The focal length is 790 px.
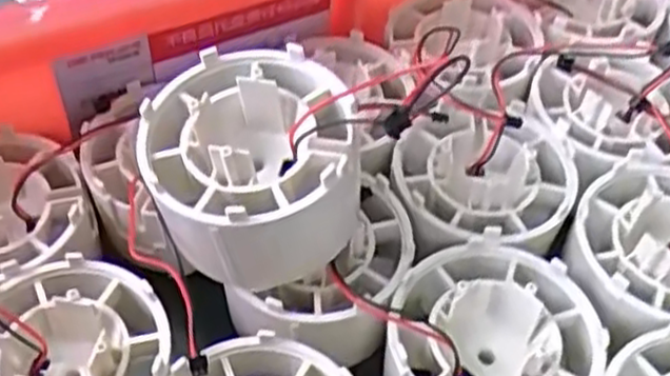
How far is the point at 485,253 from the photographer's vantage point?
0.688ft

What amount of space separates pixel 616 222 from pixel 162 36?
0.449 ft

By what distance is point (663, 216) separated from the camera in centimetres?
22.8

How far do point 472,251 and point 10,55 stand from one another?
129mm

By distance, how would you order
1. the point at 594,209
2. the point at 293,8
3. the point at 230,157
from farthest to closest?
the point at 293,8
the point at 594,209
the point at 230,157

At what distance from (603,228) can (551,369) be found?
4.9 cm

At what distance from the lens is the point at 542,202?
22.9 cm

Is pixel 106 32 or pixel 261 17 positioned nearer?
pixel 106 32

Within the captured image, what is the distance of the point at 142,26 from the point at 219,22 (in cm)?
2.8

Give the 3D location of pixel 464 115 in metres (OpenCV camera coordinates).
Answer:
(0.039, -0.022, 0.243)

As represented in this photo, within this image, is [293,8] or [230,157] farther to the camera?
[293,8]

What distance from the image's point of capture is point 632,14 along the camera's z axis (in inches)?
10.94

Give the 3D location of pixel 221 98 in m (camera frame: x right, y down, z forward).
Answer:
(-0.028, -0.022, 0.193)

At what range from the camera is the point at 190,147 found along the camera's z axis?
0.607ft

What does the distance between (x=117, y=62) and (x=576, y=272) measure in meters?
0.145

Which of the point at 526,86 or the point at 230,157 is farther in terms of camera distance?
the point at 526,86

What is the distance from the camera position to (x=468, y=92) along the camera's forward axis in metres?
0.248

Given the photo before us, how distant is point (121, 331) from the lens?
19.3cm

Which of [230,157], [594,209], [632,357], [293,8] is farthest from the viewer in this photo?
[293,8]

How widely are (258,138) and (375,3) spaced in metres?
0.083

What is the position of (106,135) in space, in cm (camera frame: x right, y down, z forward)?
(-6.6, -1.5, 22.6)

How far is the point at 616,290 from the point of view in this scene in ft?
0.665

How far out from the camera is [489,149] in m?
0.238
